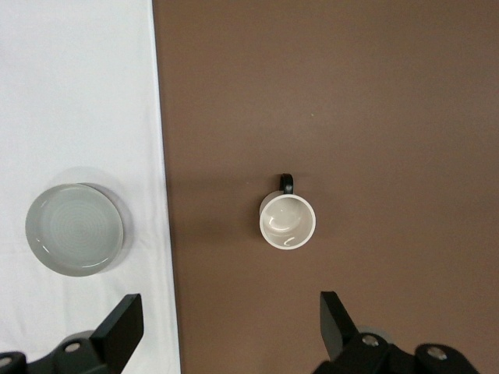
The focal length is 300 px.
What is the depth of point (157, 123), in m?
0.560
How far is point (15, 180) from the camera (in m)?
0.573
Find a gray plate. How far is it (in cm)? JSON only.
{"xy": [73, 222], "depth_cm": 58.4}
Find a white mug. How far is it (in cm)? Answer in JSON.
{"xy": [286, 214], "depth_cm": 58.2}
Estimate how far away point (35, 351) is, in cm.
62.1
